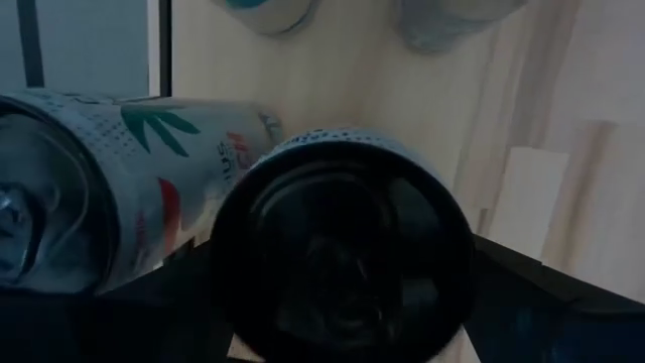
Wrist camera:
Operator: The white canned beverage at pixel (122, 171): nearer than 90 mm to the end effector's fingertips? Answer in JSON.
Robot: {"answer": true}
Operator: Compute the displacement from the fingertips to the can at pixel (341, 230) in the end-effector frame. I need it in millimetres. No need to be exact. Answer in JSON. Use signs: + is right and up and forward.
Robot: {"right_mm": -6, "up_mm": 20, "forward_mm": -29}
